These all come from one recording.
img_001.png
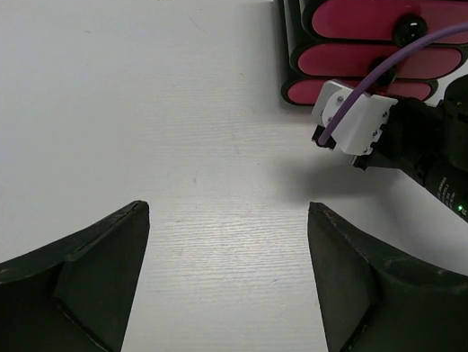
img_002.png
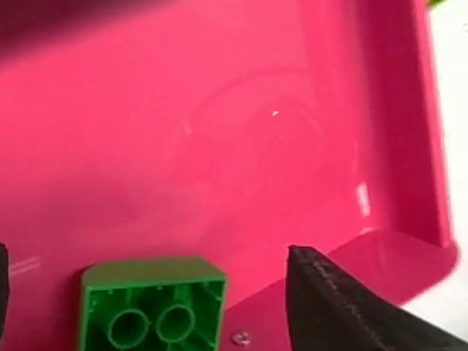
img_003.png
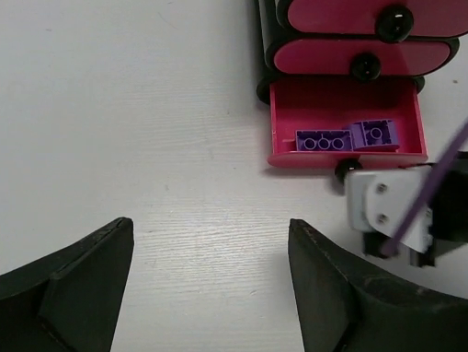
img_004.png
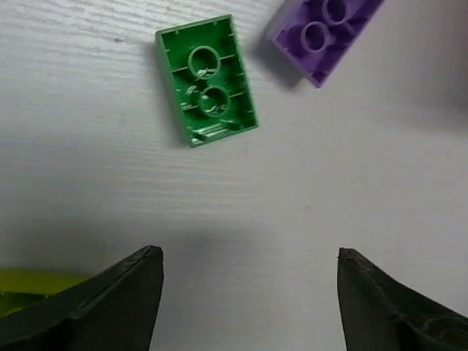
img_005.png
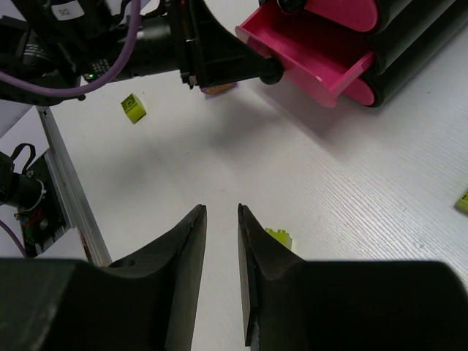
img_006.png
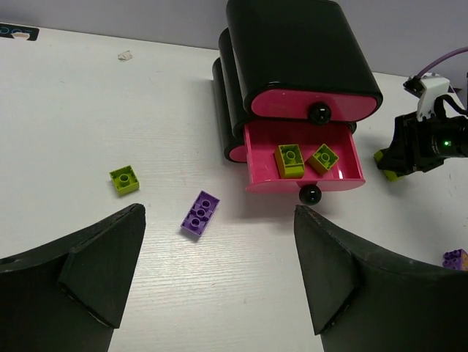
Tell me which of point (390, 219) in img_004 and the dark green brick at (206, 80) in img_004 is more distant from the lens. point (390, 219) in img_004
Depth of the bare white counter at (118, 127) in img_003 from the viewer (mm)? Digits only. 421
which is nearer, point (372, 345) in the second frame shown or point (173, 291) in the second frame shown point (372, 345) in the second frame shown
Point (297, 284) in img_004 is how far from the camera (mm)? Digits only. 239
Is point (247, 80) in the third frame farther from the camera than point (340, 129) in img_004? Yes
